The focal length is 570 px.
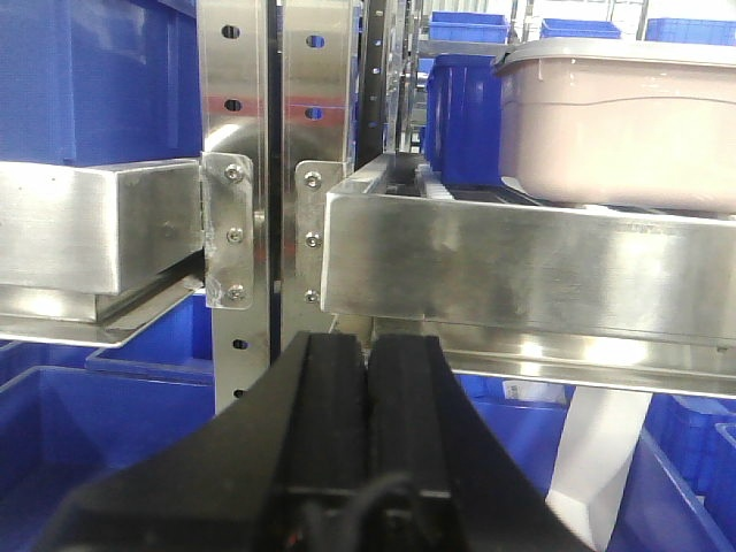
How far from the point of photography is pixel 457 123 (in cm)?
78.4

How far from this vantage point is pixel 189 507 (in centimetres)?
5.9

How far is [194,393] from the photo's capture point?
881mm

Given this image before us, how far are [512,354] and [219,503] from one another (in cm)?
29.2

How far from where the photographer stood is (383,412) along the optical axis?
0.086 m

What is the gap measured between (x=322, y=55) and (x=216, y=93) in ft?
0.260

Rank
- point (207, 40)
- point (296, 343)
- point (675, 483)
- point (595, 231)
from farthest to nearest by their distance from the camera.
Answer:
point (675, 483)
point (207, 40)
point (595, 231)
point (296, 343)

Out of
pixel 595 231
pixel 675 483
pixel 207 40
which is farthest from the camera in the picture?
pixel 675 483

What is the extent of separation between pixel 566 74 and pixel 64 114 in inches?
16.86

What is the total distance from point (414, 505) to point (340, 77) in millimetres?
359

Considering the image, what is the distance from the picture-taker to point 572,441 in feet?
2.962

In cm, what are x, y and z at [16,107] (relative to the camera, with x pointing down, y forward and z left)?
(-9.8, 39.0, 23.3)

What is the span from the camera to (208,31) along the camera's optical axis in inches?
15.17

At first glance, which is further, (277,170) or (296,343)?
(277,170)

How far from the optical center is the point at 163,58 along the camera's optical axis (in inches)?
21.75

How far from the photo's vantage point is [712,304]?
0.305m

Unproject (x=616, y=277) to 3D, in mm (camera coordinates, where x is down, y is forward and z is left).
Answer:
(14, 304, -137)

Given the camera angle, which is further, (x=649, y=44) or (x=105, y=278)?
(x=649, y=44)

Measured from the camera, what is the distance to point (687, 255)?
0.299 m

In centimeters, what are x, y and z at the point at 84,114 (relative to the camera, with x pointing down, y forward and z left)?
(-10.0, 42.2, 20.2)

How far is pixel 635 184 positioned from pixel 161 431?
2.477ft

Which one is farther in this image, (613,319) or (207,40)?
(207,40)

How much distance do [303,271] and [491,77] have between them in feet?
1.508
